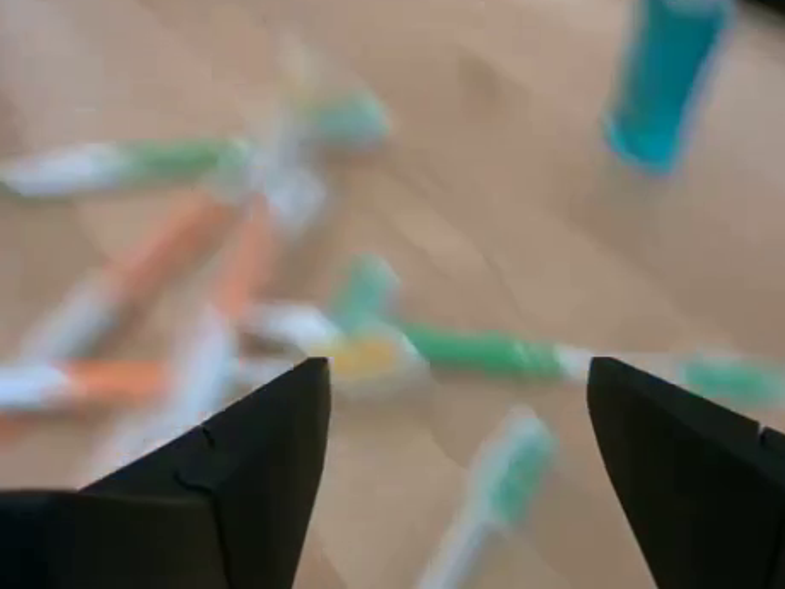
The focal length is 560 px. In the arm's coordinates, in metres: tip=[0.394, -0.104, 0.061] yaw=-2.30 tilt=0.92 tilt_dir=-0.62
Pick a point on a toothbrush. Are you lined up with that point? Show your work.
Toothbrush: at (514, 460)
Going straight down, the gripper lands at: (472, 464)
Gap right in the image ≈ 0.013 m
Gap up in the image ≈ -0.002 m
Image right, in the arm's axes = (cos(yaw), sin(yaw)) = (cos(-2.30), sin(-2.30)) = (-0.666, -0.746)
Image up, in the arm's axes = (-sin(yaw), cos(yaw)) = (0.746, -0.666)
Move = gap right · image right + gap up · image up = 0.013 · (-0.666, -0.746) + (-0.002) · (0.746, -0.666) = (-0.010, -0.008) m
Goal = tip + move = (0.394, -0.104) + (-0.010, -0.008) = (0.384, -0.112) m
Distance to move = √((-0.010)² + (-0.008)²) = 0.013 m
Lined up (within 0.02 m)? 0.013 < 0.02, so yes
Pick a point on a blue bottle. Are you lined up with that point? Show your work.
Blue bottle: at (685, 2)
Going straight down, the gripper lands at: (472, 464)
Gap right in the image ≈ 0.076 m
Gap up in the image ≈ 0.121 m
Image right, in the arm's axes = (cos(yaw), sin(yaw)) = (cos(-2.30), sin(-2.30)) = (-0.666, -0.746)
Image up, in the arm's axes = (-sin(yaw), cos(yaw)) = (0.746, -0.666)
Move = gap right · image right + gap up · image up = 0.076 · (-0.666, -0.746) + 0.121 · (0.746, -0.666) = (0.040, -0.137) m
Goal = tip + move = (0.394, -0.104) + (0.040, -0.137) = (0.434, -0.241) m
Distance to move = √(0.040² + (-0.137)²) = 0.143 m
Lined up (within 0.02 m)? 0.143 ≥ 0.02, so no
